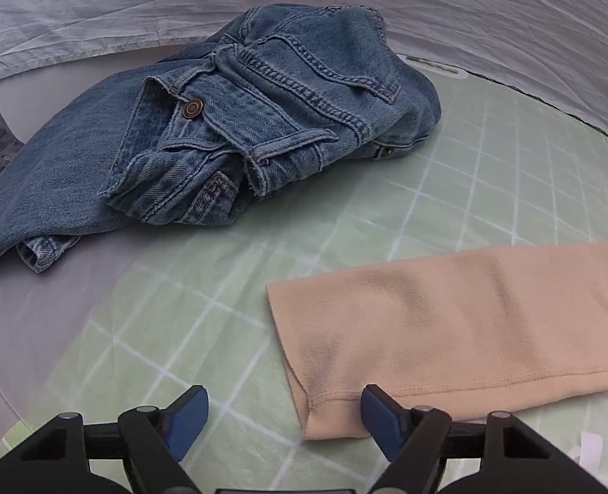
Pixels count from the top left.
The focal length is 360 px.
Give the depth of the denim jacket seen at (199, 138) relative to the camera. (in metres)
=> 0.223
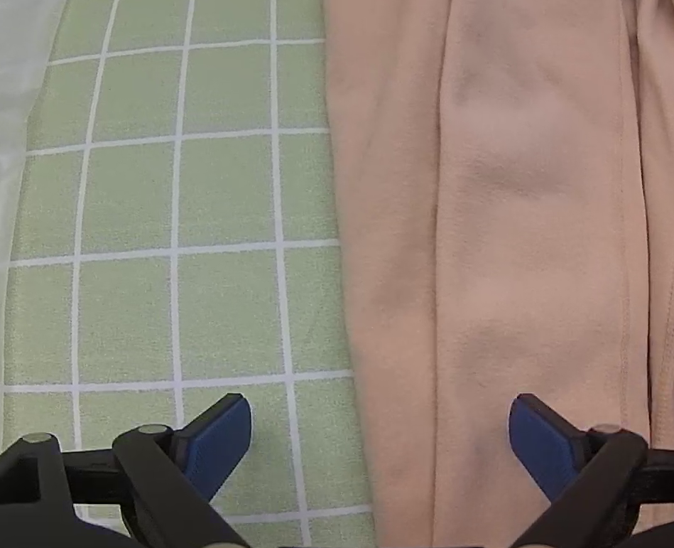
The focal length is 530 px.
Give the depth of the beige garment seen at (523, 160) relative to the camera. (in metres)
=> 0.185
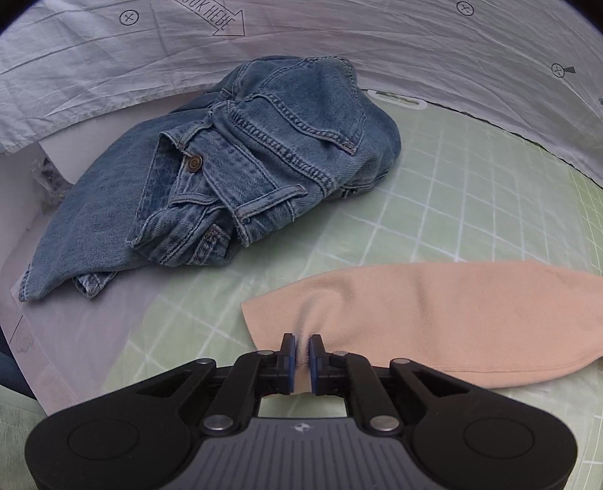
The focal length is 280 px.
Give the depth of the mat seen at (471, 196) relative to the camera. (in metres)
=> 0.255
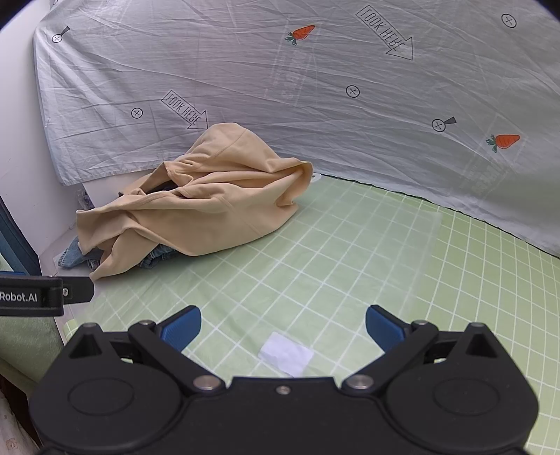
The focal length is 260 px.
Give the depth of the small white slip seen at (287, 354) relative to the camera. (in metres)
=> 0.291
